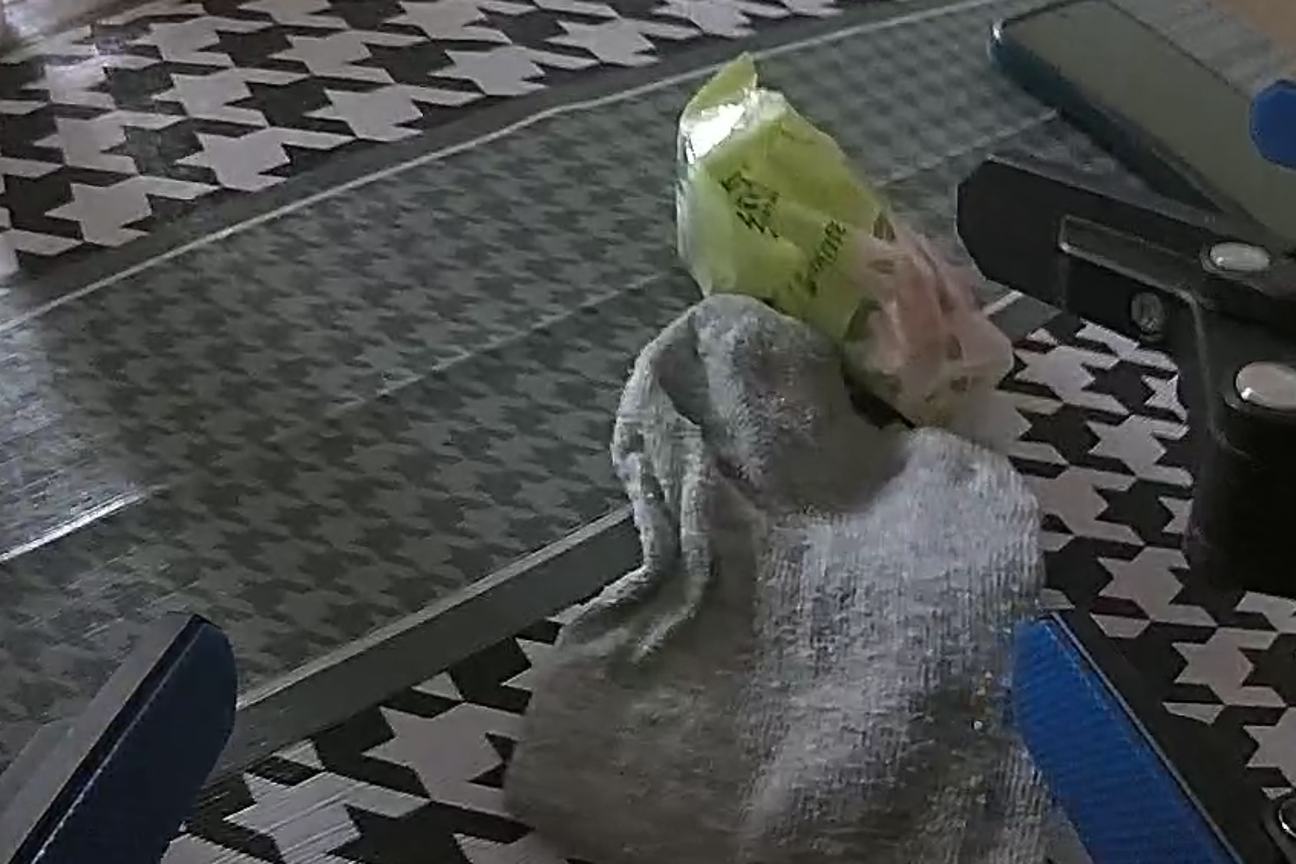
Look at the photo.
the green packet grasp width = 5.1 centimetres
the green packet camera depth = 16.9 centimetres
